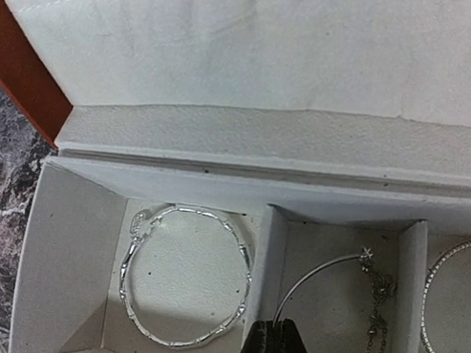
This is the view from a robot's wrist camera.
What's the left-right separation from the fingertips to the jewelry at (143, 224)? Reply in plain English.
63 mm left.

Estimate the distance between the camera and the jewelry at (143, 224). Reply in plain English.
148 mm, roughly.

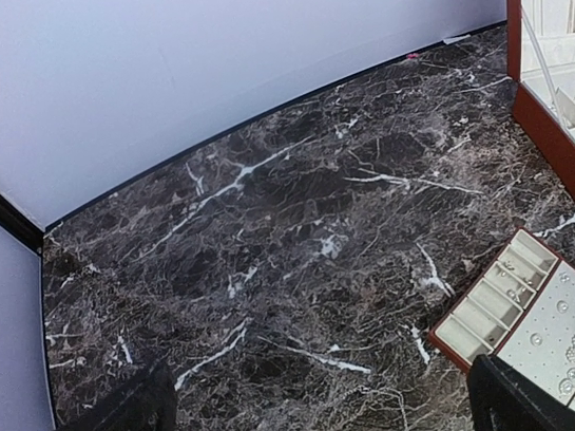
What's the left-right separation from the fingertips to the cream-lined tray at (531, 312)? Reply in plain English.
201 mm right.

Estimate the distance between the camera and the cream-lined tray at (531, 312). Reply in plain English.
288 mm, roughly.

